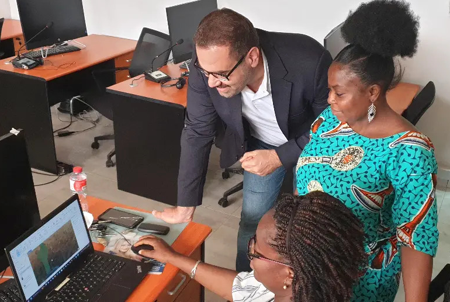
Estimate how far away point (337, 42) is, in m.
3.12
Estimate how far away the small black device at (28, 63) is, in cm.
367.0
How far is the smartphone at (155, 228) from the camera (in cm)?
188.8
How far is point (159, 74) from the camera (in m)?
3.61
